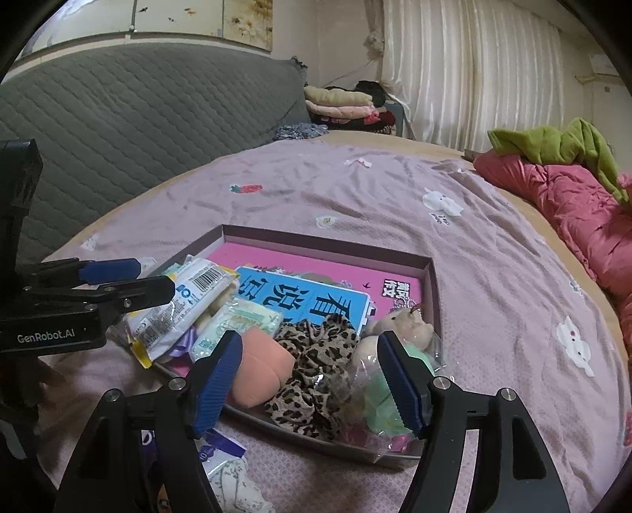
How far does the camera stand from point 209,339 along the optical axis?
17.5 cm

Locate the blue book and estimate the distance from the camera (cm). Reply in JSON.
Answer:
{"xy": [308, 304], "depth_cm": 24.7}

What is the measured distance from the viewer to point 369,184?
518mm

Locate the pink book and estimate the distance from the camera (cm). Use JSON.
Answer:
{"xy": [335, 272], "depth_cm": 29.3}

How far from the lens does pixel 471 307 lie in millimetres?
228

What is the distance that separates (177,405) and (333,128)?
1874 mm

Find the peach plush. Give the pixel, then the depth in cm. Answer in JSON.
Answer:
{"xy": [256, 375], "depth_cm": 12.5}

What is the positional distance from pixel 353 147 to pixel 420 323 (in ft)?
2.82

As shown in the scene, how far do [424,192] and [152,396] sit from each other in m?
0.56

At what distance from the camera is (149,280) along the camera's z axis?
0.12 metres

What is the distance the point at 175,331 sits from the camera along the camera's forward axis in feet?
0.53

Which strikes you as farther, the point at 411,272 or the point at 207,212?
the point at 207,212

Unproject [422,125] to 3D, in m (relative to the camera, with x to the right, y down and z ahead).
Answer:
(1.164, -1.532, 2.058)

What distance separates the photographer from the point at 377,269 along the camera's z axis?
0.29 meters

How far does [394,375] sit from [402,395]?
0.01 metres

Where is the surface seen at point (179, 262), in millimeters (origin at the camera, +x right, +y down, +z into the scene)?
(-169, -10, 281)

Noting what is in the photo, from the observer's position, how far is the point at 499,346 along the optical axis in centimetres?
18.3

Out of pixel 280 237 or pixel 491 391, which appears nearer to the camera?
pixel 491 391

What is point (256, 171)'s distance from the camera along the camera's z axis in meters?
0.61

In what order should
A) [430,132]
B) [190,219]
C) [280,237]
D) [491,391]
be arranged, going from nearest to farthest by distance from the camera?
[491,391] → [280,237] → [190,219] → [430,132]

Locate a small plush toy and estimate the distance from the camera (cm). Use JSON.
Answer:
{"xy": [407, 323], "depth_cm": 17.1}
